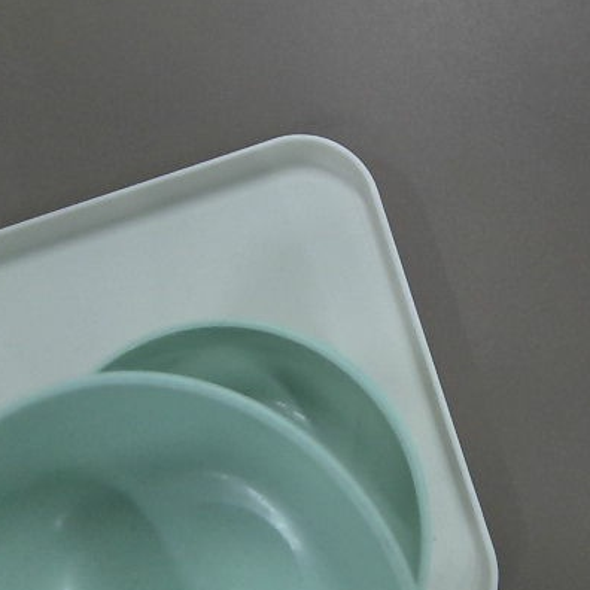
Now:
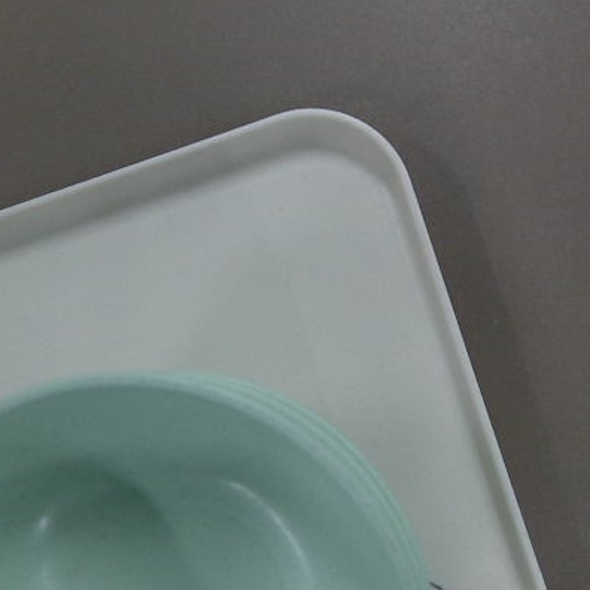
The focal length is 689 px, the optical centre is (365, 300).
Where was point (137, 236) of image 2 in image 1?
[161, 233]
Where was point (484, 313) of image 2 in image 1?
[436, 295]
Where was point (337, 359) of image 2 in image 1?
[321, 331]
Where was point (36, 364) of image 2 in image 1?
[79, 336]
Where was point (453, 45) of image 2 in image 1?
[412, 83]
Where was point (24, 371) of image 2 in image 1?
[70, 342]
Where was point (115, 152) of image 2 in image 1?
[142, 166]
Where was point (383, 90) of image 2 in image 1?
[357, 118]
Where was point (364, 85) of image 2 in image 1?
[342, 114]
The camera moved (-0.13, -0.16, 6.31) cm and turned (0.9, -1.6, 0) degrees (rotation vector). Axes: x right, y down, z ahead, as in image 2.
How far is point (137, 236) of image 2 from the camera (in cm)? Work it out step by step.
Same point in image 1: (161, 233)
Lens distortion: small
Corrected for the turn = (161, 233) rotated by (-0.9, 1.6, 0) degrees = (182, 244)
Shift in x = 182 - 137 = 45 px
Pixels from centre = 182 - 365 = -183 px
Depth = (focal length * move right - pixels from centre * move ahead) / shift = (689 * (-0.13) - (-183) * 6.31) / 45 = (-89.57 - (-1154.73)) / 45 = 1065.16 / 45 = 23.7 cm
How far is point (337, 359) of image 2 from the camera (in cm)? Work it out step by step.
Same point in image 1: (321, 331)
Lens distortion: small
Corrected for the turn = (321, 331) rotated by (-0.9, 1.6, 0) degrees = (340, 342)
Shift in y = 342 - 359 = -17 px
Pixels from centre = 342 - 300 = 42 px
Depth = (focal length * move down - pixels from centre * move ahead) / shift = (689 * (-0.16) - 42 * 6.31) / (-17) = (-110.24 - 265.02) / (-17) = -375.26 / (-17) = 22.1 cm
